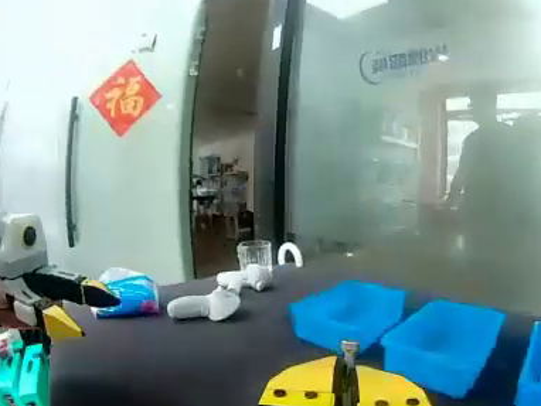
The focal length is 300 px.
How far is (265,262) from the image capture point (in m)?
0.72

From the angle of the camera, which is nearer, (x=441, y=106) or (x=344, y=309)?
(x=344, y=309)

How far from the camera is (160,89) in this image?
1.60m

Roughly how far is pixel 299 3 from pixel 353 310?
97.3 cm

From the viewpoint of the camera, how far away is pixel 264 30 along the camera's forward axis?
3.170 ft

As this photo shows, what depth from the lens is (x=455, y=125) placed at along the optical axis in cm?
50.2

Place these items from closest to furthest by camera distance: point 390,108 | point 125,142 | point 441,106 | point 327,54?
point 441,106, point 390,108, point 327,54, point 125,142

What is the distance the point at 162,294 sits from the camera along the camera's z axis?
61.3 centimetres

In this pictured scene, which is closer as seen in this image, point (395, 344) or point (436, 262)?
point (395, 344)

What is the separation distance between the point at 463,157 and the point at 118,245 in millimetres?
1679

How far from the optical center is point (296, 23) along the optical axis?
890 millimetres

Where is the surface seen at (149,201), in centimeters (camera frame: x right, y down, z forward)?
(-70.6, -1.7, 163.4)

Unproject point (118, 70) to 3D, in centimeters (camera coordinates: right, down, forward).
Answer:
(-92.8, -74.8, 145.2)

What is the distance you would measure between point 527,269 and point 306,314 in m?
0.41

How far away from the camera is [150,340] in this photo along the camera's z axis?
413 millimetres

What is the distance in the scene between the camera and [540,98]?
1.151 ft

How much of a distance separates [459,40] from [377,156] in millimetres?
336

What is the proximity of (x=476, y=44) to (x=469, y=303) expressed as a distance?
1.803 feet

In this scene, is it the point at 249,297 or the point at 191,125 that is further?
the point at 191,125

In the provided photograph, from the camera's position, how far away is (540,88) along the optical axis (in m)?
0.35

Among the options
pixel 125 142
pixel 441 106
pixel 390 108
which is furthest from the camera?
pixel 125 142

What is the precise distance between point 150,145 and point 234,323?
1396 millimetres

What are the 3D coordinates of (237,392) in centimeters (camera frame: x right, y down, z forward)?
(-5.2, 21.2, 29.4)
